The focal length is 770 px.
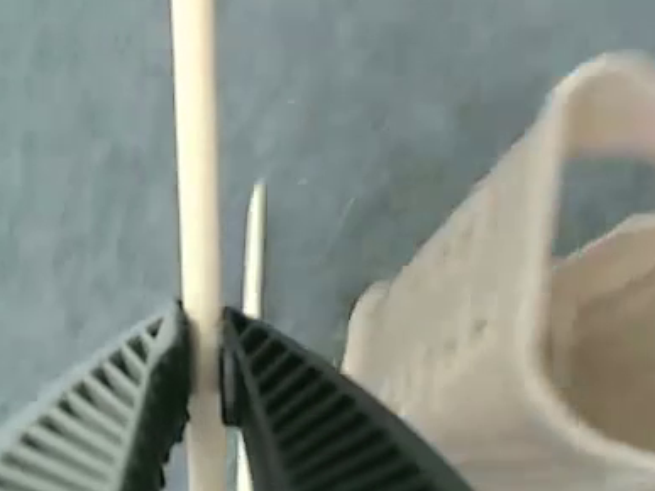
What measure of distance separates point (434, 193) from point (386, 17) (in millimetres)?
86

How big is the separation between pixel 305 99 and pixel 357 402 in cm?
25.2

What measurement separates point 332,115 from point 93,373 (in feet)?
0.816

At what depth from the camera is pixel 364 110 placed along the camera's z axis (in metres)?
0.344

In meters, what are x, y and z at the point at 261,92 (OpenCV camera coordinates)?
(-0.029, -0.068, 0.338)

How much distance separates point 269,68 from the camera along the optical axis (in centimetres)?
34.1

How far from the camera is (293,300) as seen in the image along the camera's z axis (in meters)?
0.322

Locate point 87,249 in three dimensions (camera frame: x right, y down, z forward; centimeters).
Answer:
(-9.9, 0.2, 31.0)

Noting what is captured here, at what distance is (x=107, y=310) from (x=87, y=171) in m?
0.059

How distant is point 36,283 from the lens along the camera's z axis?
0.304 metres

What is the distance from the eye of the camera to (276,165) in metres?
0.330

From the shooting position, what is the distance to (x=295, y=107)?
0.338 metres

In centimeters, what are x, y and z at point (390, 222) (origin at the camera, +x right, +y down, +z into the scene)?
(2.7, -1.0, 33.6)

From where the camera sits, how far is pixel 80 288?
1.009ft

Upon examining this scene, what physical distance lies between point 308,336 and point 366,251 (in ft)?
0.144

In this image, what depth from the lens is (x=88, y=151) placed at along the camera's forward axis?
31.8cm

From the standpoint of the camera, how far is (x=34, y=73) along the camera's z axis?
321 millimetres

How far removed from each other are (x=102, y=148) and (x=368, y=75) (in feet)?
0.404
